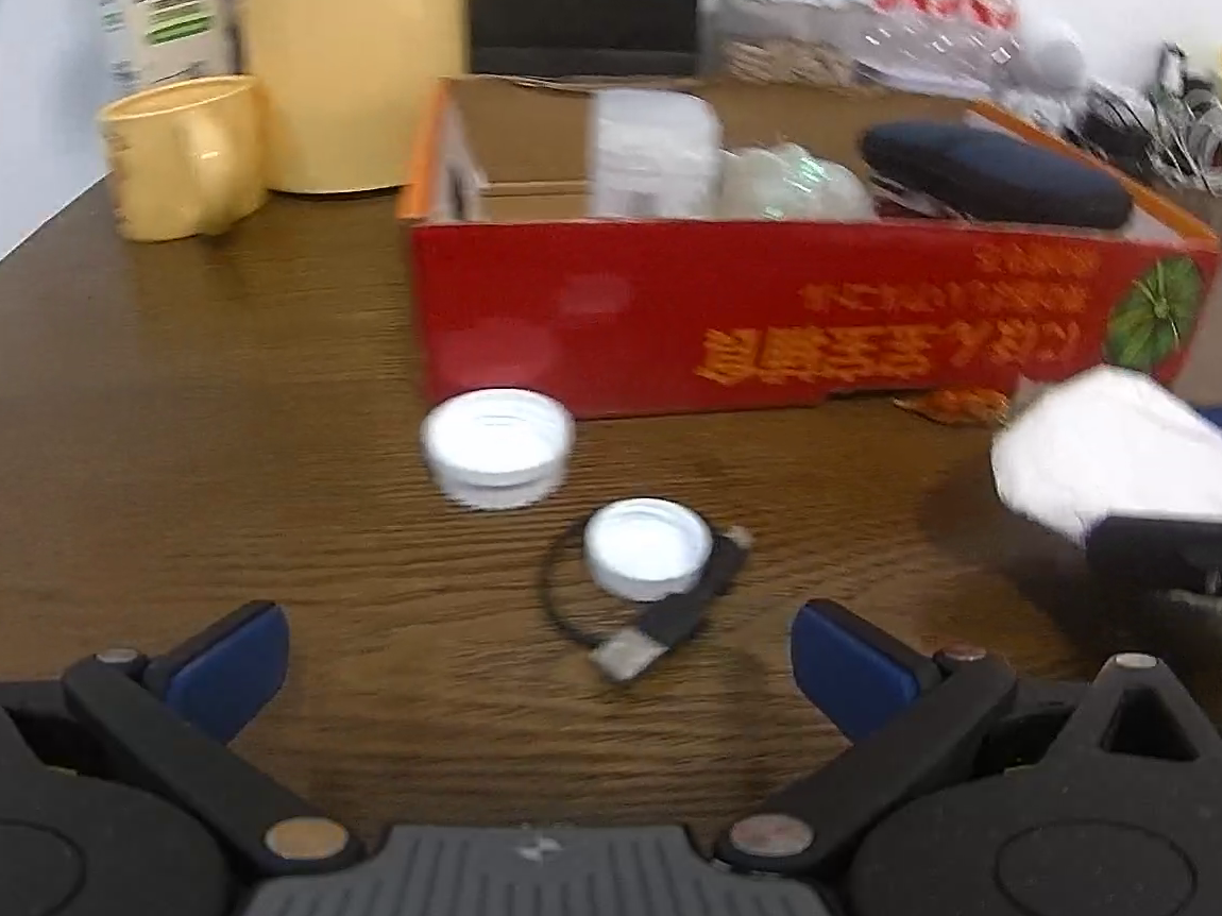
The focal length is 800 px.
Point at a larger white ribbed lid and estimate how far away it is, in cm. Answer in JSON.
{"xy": [501, 446], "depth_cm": 22.2}
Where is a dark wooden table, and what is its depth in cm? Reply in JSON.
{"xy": [70, 393], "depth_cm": 28.1}
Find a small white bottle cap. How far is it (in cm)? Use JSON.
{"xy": [646, 547], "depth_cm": 19.6}
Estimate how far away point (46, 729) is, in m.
0.078
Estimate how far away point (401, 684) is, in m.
0.175
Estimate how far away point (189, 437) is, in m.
0.256
